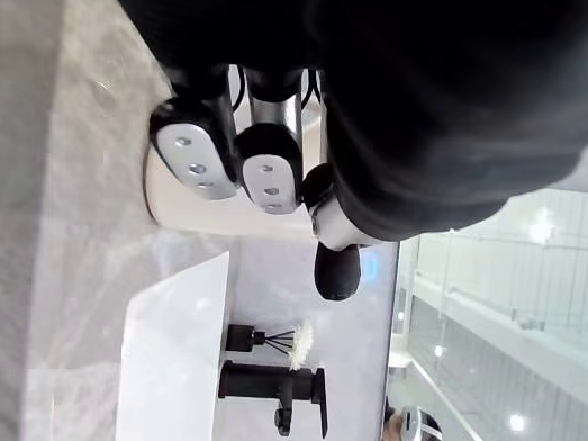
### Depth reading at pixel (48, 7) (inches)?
4.8 in

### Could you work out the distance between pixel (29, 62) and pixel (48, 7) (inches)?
0.8 in

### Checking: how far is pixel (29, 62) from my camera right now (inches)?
4.8 in

